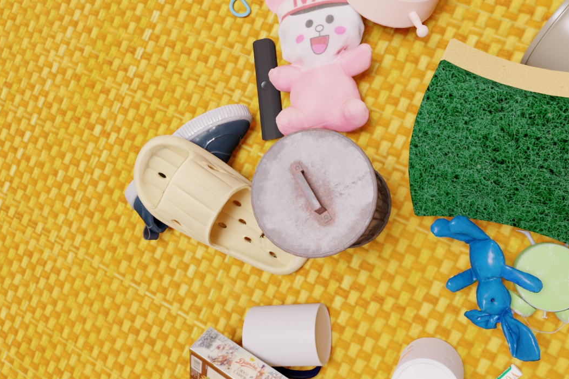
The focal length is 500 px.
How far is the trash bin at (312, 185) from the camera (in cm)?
58.0
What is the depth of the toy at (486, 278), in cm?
57.9
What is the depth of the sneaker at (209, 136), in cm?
70.2
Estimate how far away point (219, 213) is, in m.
0.602
